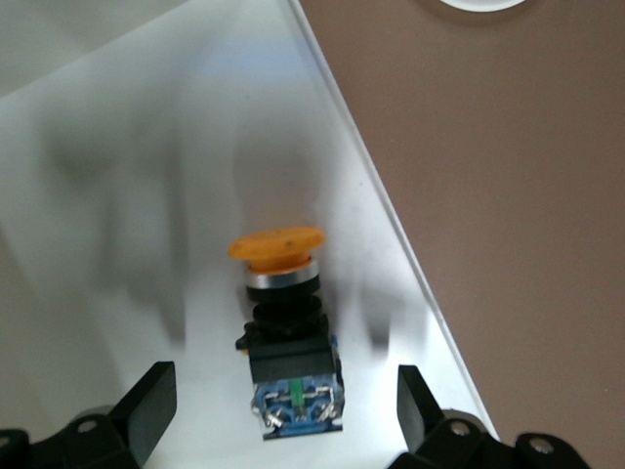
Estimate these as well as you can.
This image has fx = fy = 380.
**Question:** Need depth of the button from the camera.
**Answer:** I'd say 0.149 meters.

